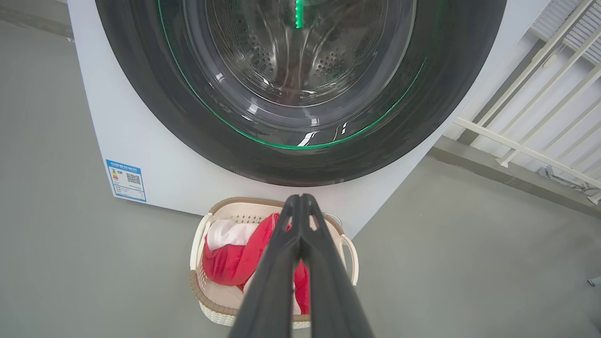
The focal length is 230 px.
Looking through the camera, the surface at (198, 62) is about 35 centimeters away.
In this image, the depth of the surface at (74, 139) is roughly 57 centimeters.
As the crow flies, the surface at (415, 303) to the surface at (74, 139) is 106 centimeters.
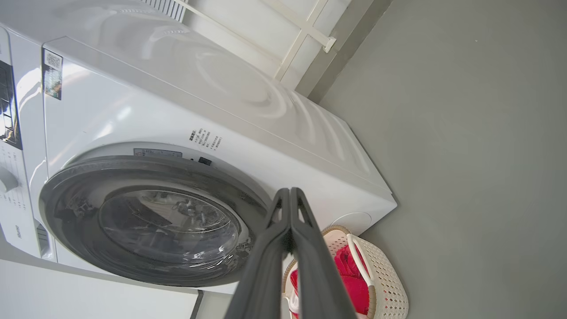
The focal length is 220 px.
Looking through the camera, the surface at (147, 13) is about 53 centimeters away.
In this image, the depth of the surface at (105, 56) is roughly 31 centimeters.
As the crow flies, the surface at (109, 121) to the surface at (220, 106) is 18 centimeters.
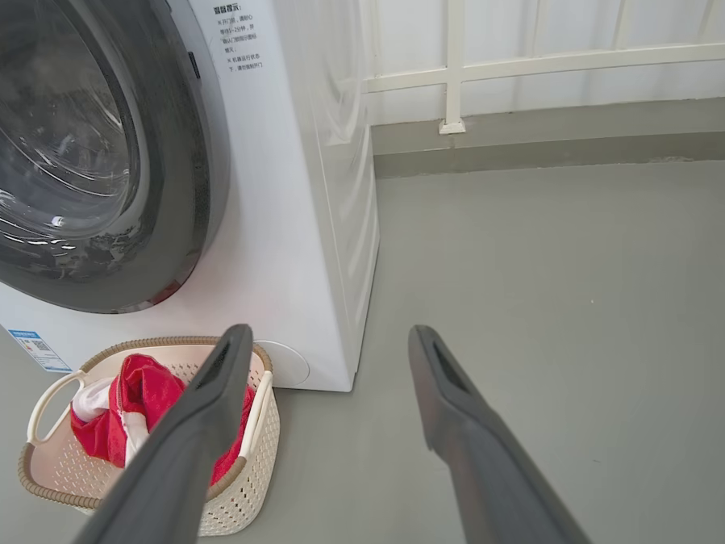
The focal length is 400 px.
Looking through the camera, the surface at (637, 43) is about 116 centimeters away.
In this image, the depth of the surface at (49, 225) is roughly 47 centimeters.
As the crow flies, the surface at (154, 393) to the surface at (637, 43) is 143 centimeters.
